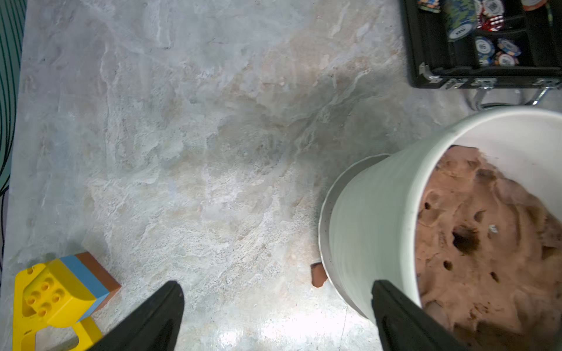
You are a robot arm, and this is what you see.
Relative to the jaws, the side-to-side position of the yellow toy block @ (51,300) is 22.6 cm to the left.
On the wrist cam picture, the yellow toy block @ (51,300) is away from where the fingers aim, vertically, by 10.2 cm down.
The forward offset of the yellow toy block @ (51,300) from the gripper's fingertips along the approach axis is 6.1 cm.
